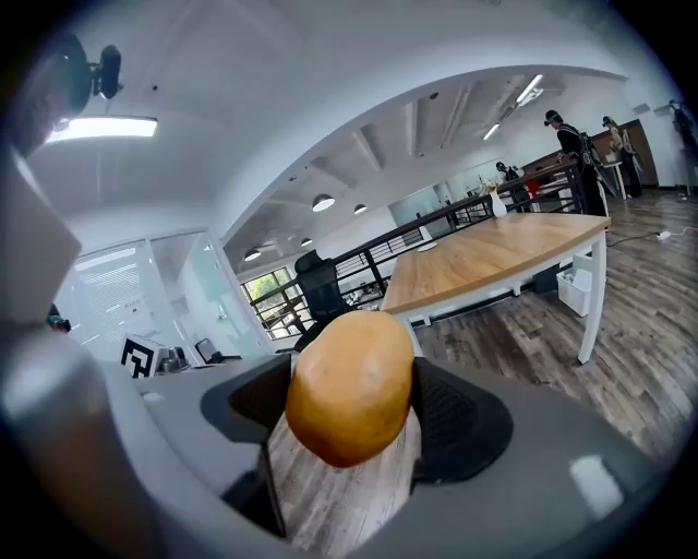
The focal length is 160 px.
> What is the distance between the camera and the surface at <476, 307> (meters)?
1.326 meters
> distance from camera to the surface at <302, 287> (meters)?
1.732 meters
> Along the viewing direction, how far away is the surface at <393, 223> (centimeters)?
646.3 centimeters
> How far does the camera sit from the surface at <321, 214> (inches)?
274.8 inches
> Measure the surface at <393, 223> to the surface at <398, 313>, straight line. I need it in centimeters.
652.1 centimeters
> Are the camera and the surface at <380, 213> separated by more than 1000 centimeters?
No
